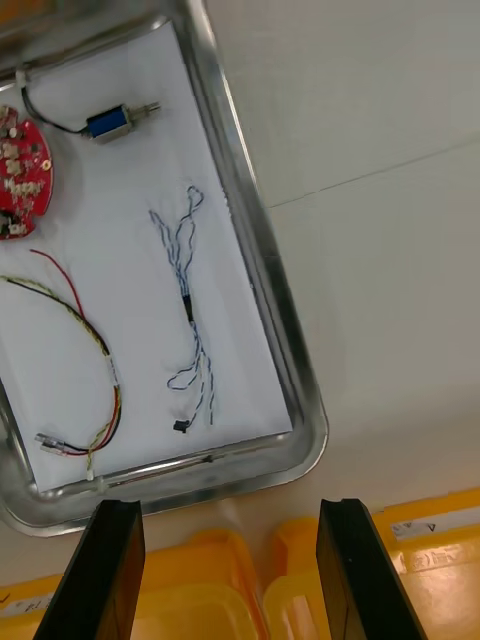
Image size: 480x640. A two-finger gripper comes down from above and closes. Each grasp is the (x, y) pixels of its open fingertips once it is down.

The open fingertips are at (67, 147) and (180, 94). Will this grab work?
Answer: Yes

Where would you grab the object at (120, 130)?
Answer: [[113, 96], [133, 147]]

